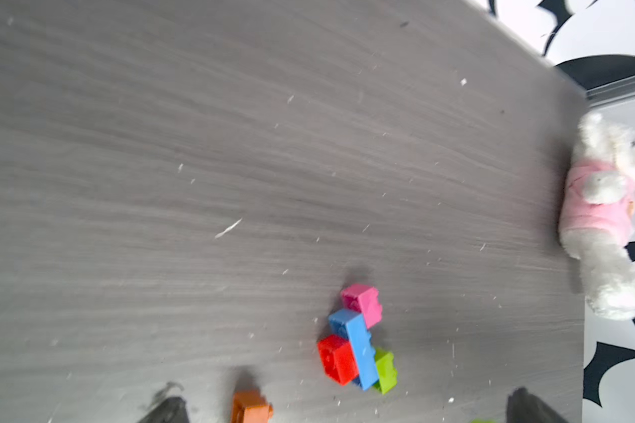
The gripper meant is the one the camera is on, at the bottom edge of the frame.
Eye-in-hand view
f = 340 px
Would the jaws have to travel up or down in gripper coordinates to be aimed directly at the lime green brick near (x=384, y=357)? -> Down
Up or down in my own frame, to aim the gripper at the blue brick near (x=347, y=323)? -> Down
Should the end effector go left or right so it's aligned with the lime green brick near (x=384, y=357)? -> Right
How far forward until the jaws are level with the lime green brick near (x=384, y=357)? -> Around 17.2 cm
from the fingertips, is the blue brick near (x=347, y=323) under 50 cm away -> Yes
